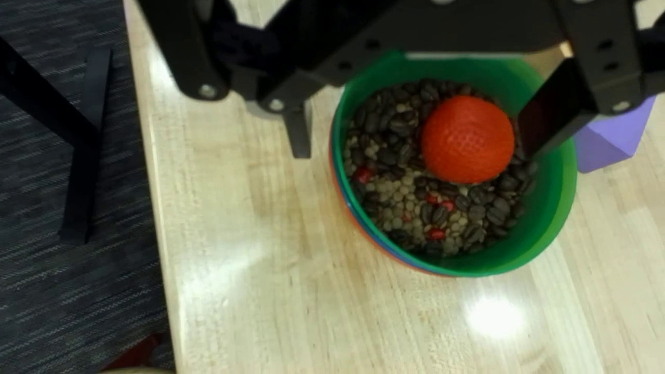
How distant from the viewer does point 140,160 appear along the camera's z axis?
985mm

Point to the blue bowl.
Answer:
[382, 241]

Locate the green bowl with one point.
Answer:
(553, 195)
